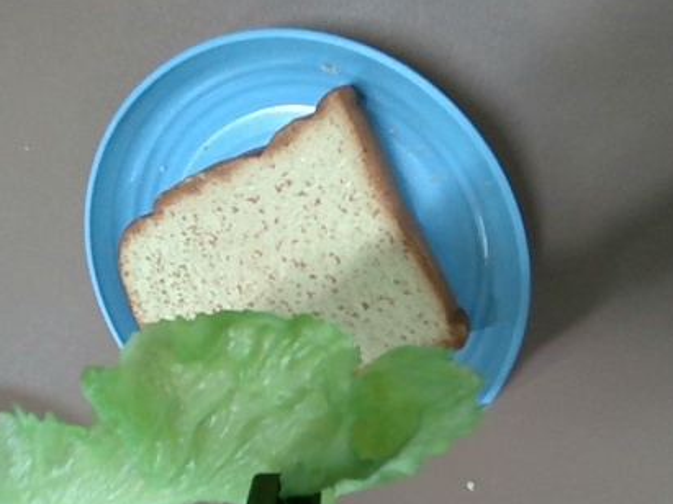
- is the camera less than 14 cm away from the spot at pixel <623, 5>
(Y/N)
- N
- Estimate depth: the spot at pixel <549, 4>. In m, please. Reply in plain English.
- From the viewpoint of this photo, the spot at pixel <549, 4> is 0.233 m away.
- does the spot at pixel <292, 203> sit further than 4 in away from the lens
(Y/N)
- Y
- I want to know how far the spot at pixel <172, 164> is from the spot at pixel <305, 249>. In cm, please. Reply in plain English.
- The direct distance between the spot at pixel <172, 164> and the spot at pixel <305, 249> works out to 7.8 cm.
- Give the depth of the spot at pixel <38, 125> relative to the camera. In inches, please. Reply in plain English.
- The distance between the lens and the spot at pixel <38, 125> is 12.5 in.
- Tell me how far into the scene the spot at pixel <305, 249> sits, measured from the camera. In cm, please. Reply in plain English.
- The spot at pixel <305, 249> has a depth from the camera of 26.5 cm.
